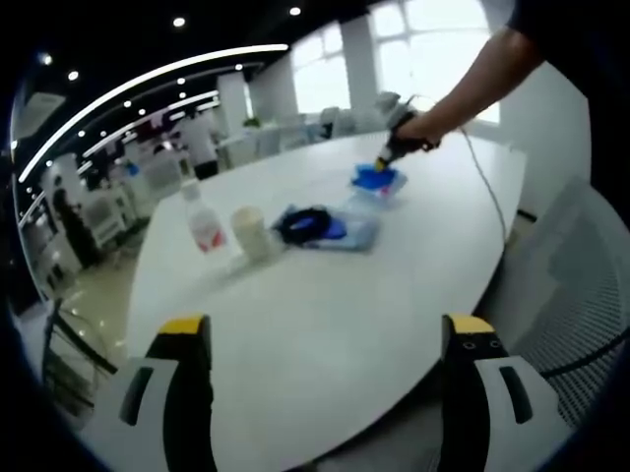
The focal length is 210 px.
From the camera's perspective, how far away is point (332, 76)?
3066 mm

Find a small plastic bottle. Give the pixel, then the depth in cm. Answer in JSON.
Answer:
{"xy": [202, 222], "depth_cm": 28.8}

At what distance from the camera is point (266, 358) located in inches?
8.45

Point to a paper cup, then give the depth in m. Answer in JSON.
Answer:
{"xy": [252, 234], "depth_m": 0.344}

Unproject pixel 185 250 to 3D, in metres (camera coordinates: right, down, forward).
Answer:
(-0.341, 0.046, 0.435)

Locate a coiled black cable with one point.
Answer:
[305, 222]

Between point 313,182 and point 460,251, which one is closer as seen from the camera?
point 460,251

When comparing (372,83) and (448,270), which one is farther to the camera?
(372,83)

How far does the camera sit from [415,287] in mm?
279

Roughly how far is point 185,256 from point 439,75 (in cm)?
294.0

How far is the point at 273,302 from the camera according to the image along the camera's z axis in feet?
0.955

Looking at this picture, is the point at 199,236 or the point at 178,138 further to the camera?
the point at 178,138

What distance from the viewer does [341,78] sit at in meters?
2.956

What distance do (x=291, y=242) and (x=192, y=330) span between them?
325 millimetres

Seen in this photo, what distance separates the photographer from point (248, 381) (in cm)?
18.8

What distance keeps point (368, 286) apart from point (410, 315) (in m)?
0.078

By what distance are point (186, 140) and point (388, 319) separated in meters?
2.862

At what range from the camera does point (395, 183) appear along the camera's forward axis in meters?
0.481

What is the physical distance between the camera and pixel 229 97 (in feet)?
14.311

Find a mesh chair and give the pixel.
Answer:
[577, 296]

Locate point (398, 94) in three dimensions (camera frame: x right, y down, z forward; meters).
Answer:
(0.151, -0.276, 0.337)
